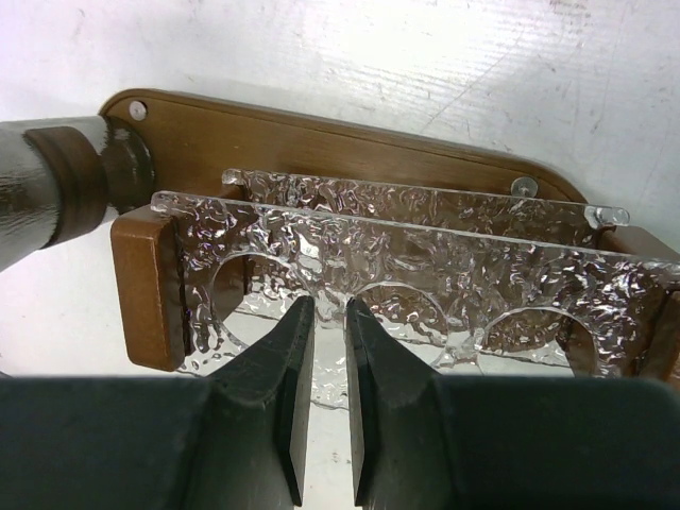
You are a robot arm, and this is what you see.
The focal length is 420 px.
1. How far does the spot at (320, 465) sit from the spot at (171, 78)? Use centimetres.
30.7
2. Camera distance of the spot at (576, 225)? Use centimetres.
17.2
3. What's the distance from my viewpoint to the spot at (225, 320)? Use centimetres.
17.5
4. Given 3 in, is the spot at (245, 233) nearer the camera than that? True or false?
false
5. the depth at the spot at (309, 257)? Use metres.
0.144
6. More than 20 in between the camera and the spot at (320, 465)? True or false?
false
